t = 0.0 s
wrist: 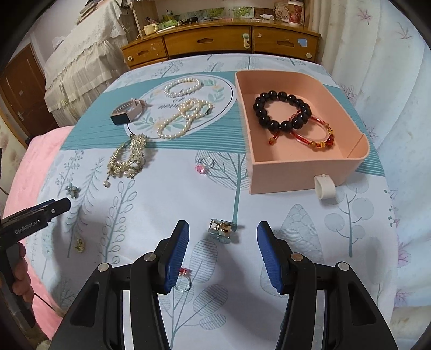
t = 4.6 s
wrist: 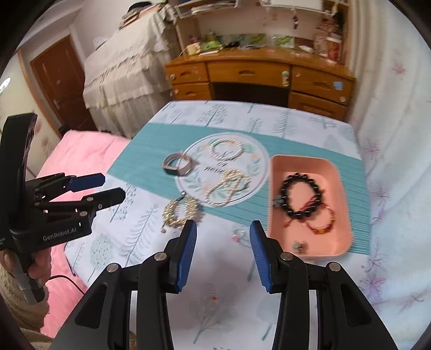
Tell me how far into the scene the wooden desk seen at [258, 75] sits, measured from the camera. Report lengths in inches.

29.3

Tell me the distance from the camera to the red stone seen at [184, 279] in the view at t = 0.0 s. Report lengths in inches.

4.9

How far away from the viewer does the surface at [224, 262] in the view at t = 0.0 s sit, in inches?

5.1

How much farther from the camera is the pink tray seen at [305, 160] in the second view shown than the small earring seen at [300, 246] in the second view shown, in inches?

2.1

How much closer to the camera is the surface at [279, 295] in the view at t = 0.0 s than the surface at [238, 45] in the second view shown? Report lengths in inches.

31.8

